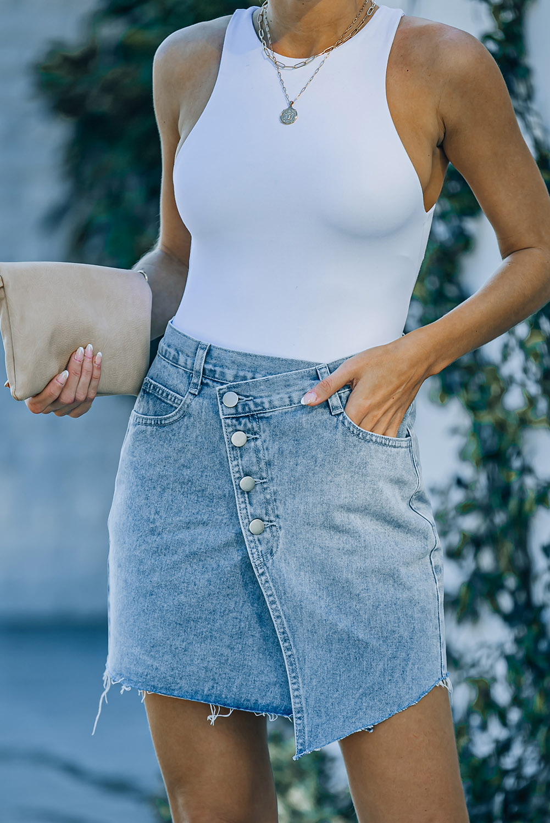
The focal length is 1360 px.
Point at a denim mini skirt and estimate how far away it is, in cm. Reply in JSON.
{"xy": [270, 547], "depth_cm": 146.1}
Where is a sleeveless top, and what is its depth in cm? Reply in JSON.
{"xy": [299, 203], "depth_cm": 146.2}
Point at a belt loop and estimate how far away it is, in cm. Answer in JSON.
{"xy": [199, 366], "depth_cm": 150.7}
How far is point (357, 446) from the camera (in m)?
1.455
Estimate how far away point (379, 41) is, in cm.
148.4
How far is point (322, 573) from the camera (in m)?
1.456
